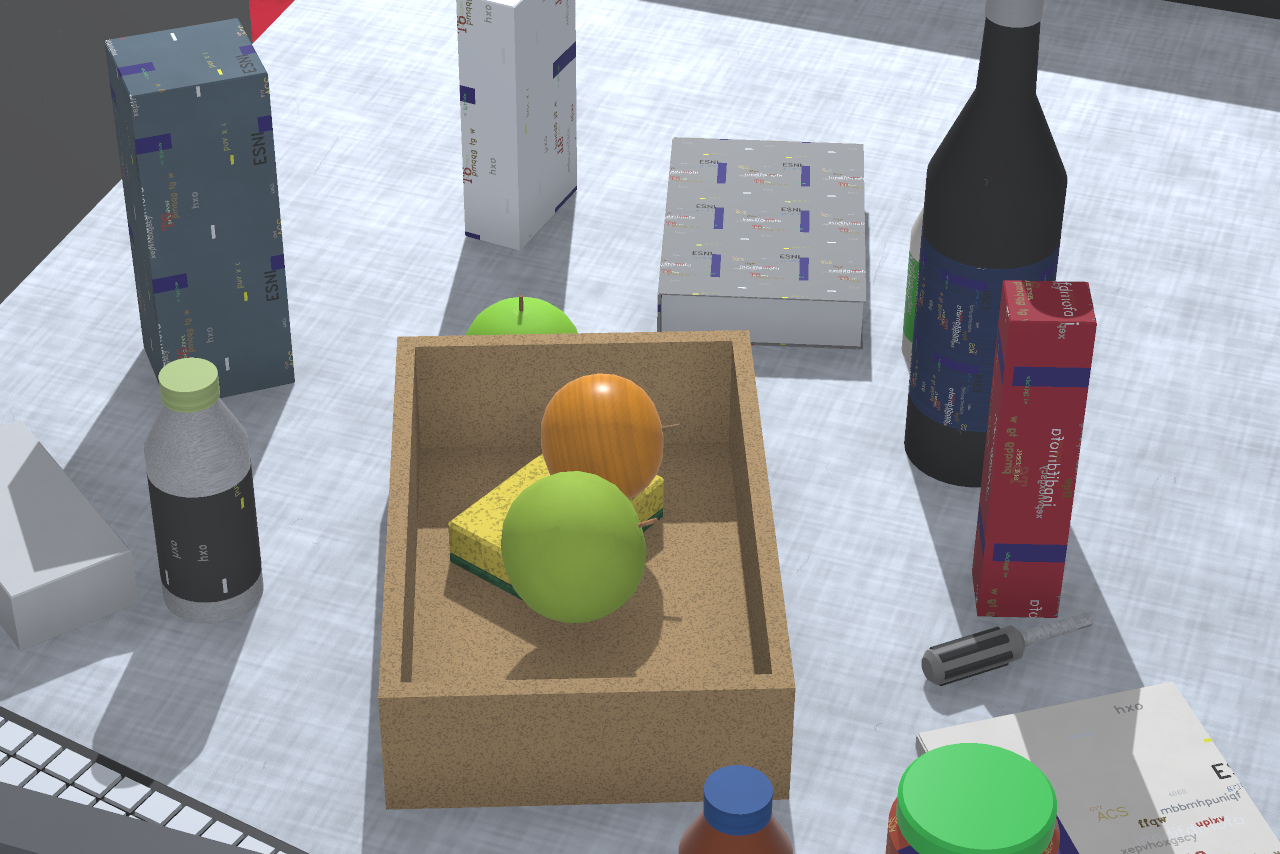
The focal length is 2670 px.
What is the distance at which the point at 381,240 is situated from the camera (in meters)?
1.731

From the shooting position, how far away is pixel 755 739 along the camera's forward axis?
1.303 meters

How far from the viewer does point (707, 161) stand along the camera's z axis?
68.66 inches

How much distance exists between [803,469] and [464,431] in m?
0.197

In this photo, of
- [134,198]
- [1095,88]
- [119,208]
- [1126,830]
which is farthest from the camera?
[1095,88]

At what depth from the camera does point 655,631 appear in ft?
4.672

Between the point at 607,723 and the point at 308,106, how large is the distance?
2.349ft

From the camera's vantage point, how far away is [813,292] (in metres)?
1.623

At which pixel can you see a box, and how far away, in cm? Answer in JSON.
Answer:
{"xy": [1032, 446], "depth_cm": 136.9}

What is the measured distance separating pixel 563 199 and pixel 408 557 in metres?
0.443

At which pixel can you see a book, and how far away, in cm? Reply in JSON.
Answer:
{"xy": [765, 241], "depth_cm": 166.8}

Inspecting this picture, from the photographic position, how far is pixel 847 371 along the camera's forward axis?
1619 millimetres

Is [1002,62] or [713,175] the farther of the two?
[713,175]

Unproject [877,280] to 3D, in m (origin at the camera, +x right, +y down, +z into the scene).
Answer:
(0.151, -0.093, 1.698)

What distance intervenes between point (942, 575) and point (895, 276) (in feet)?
0.966

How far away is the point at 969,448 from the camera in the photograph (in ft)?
4.964

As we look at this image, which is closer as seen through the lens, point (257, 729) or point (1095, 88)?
point (257, 729)

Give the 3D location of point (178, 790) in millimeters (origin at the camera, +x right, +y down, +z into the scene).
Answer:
(-230, 181, 1331)

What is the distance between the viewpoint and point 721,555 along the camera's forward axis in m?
1.475
